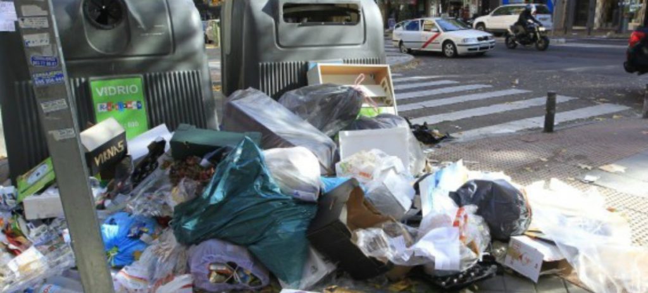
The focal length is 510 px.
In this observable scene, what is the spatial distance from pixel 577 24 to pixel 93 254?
108 feet

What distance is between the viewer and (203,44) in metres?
4.14

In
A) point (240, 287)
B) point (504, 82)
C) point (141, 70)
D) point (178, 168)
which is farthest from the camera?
point (504, 82)

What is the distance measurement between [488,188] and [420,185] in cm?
43

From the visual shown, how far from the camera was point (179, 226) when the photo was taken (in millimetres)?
2756

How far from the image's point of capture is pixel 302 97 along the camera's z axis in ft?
13.8

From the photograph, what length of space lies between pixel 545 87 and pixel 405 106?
3.33 meters

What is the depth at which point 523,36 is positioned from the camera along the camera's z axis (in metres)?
16.7

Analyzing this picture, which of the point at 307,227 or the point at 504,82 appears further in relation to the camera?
the point at 504,82

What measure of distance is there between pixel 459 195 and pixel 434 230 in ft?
1.59

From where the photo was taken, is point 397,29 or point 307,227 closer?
point 307,227

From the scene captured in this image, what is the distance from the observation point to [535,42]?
54.3 ft

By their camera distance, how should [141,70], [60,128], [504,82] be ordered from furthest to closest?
[504,82]
[141,70]
[60,128]

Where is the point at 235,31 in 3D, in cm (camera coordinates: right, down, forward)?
(-79, -101, 455)

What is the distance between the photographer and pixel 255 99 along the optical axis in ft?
13.0

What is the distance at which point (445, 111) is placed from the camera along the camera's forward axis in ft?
24.4

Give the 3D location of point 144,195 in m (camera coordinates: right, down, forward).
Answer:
(-1.15, 0.31, 3.28)

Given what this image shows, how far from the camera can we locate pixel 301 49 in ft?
15.2

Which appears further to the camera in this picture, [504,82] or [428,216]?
[504,82]

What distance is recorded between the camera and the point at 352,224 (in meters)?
2.84

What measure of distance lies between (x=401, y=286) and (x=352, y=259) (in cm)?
29

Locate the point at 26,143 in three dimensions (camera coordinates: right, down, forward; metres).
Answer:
(-2.06, -0.02, 3.56)

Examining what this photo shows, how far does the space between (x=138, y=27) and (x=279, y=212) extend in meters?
1.96
